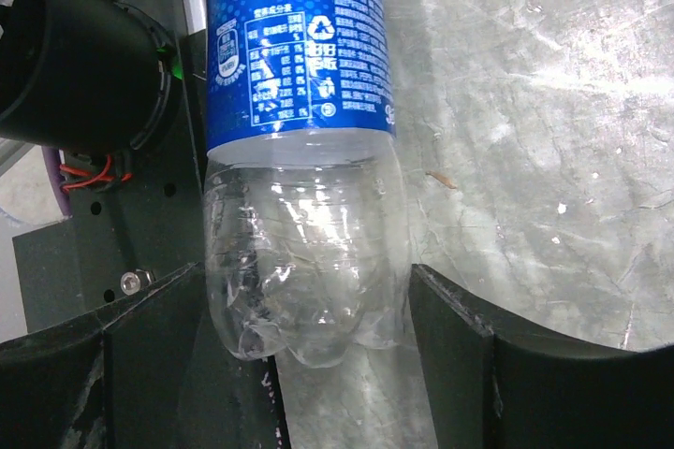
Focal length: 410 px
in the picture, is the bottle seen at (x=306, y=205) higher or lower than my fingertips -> higher
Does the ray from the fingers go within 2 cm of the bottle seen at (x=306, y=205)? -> no
